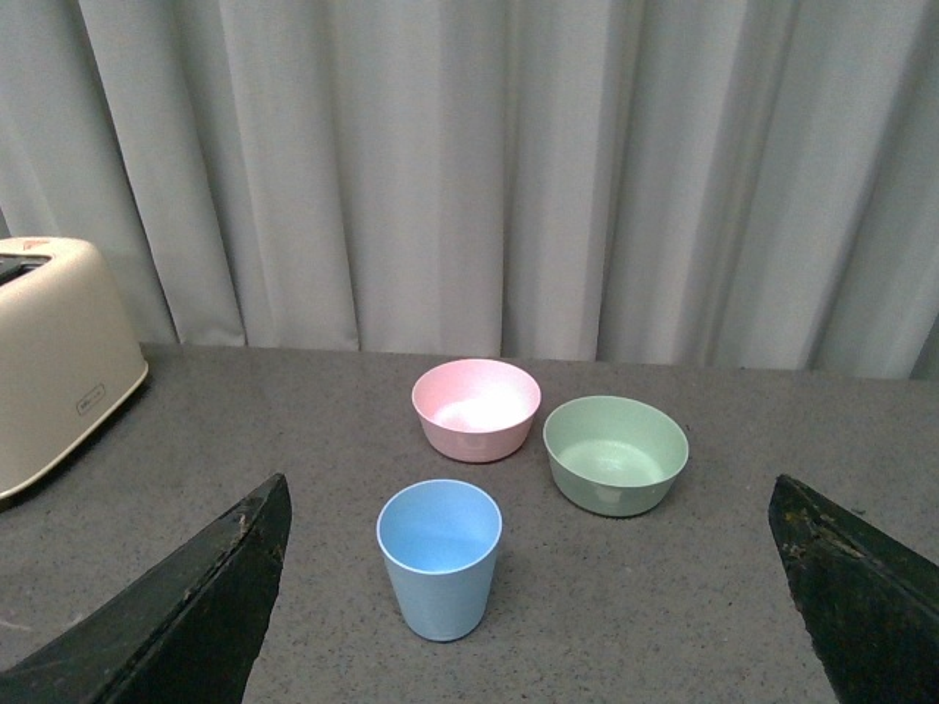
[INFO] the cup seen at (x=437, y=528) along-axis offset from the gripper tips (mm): 220
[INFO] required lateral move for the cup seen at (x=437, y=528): left
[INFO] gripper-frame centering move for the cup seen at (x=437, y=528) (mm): left by 32 / down by 239
